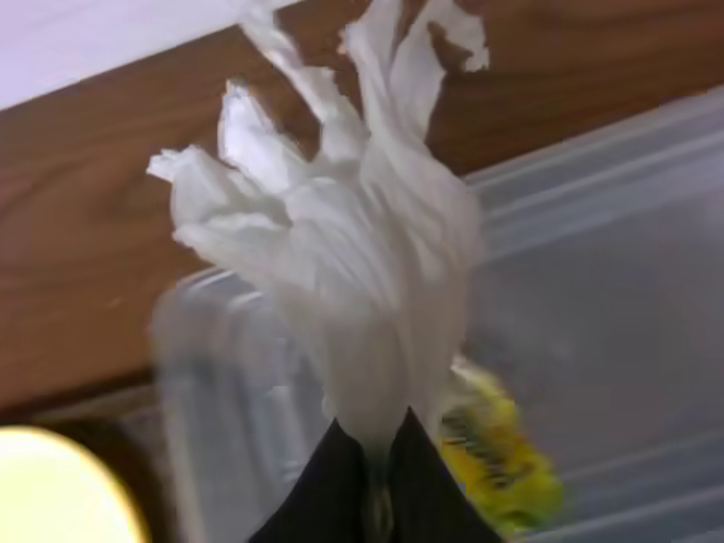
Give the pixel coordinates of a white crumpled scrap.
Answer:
(341, 227)

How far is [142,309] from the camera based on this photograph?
0.31m

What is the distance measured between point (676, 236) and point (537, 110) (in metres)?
0.10

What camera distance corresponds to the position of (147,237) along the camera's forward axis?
0.32 metres

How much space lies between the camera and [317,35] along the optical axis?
32.9 cm

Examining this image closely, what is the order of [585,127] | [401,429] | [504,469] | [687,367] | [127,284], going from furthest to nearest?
1. [127,284]
2. [585,127]
3. [687,367]
4. [504,469]
5. [401,429]

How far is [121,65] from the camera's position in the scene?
35.4cm

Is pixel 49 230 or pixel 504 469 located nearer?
pixel 504 469

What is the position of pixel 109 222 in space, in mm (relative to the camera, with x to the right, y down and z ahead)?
(-168, -33, 326)

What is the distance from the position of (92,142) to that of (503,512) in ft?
1.12

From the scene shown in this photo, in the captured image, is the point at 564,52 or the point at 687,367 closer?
the point at 687,367

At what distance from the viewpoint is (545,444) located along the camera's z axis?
0.804ft

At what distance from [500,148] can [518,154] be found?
1.1 cm

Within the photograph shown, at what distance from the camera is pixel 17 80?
13.61 inches

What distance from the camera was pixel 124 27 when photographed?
32.5cm

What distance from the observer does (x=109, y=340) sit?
0.31 metres

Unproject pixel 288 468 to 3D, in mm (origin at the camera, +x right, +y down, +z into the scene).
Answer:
(-39, 105, 262)

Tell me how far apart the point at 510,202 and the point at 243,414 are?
191 mm
